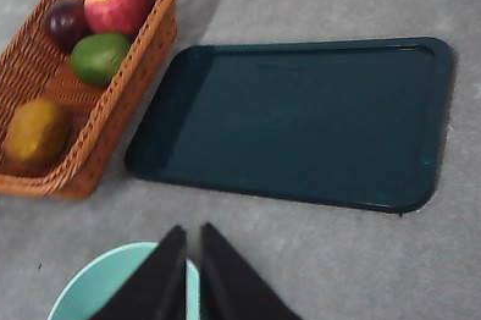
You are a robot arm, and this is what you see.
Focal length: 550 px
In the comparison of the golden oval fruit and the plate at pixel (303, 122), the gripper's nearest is the plate.
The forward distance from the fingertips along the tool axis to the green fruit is 42.6 centimetres.
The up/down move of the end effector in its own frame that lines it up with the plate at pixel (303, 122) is 10.3 centimetres down.
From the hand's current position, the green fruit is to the left.
